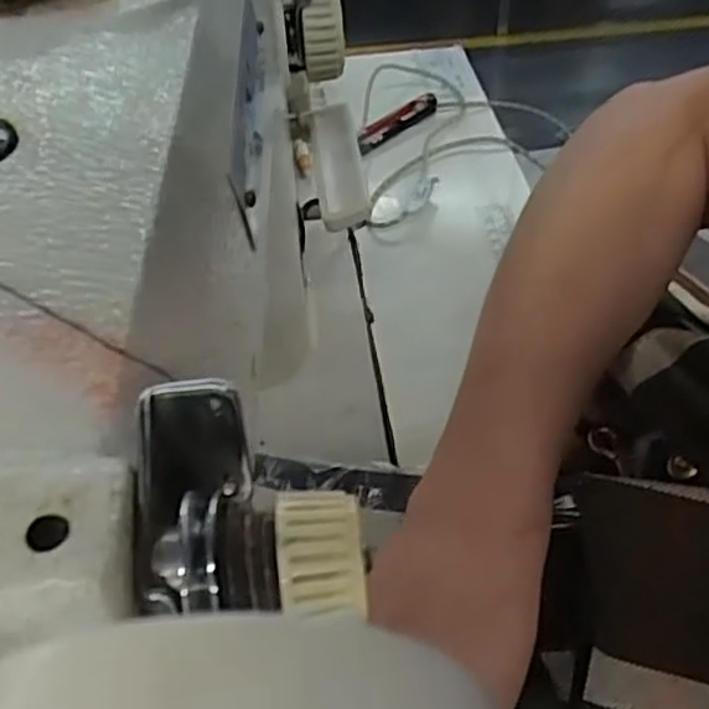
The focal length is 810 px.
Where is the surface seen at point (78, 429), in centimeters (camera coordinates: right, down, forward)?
(-3.0, 0.8, 8.7)

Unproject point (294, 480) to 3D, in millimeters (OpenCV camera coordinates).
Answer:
(-23, 48, 306)

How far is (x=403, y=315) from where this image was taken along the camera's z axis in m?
0.423

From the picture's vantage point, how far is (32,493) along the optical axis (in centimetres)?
7.6

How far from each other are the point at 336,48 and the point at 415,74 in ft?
0.826

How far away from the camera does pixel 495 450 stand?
0.795 ft

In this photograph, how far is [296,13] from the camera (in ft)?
1.171

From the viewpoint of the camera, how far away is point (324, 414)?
0.375 meters

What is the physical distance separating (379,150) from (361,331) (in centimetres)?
17.4

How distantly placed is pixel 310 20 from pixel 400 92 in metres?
0.254

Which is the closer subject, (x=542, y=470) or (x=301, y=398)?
(x=542, y=470)

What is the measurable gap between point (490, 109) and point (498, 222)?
137mm

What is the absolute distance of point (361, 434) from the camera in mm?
367

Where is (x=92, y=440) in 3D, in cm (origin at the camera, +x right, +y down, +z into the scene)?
(-2.8, 0.9, 8.6)

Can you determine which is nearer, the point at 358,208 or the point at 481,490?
the point at 481,490

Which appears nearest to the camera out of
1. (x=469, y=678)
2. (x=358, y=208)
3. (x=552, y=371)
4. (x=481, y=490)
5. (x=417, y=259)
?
(x=469, y=678)

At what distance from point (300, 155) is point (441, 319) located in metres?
0.164

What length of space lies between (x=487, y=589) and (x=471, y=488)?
0.098 feet

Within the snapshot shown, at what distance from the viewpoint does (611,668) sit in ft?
0.770

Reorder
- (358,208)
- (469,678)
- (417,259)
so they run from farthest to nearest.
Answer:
1. (417,259)
2. (358,208)
3. (469,678)

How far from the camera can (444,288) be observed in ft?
1.428

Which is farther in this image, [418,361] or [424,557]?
[418,361]

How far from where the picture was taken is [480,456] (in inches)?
9.56
